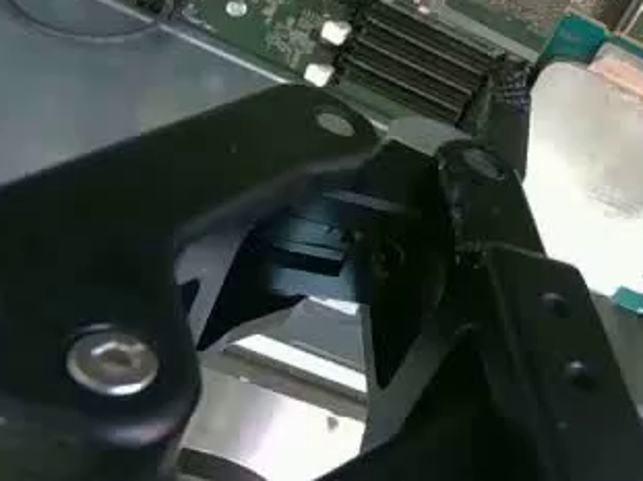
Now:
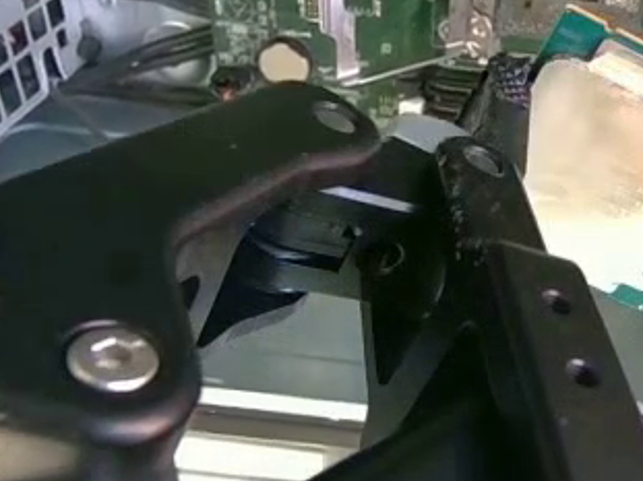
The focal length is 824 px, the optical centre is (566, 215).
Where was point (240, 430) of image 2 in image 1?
hidden
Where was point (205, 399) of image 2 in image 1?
hidden
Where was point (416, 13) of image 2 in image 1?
out of view
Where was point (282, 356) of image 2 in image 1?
hidden
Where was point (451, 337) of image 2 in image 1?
on the gripper
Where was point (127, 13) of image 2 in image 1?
out of view
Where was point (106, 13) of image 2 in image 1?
out of view
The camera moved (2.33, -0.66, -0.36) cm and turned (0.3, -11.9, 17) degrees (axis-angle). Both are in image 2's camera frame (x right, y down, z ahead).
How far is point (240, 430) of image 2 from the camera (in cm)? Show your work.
In image 1: hidden, so can't triangulate
Depth by eye ≈ 24.6 cm
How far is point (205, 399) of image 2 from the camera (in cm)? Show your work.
In image 1: hidden, so can't triangulate
Depth by eye ≈ 24.0 cm
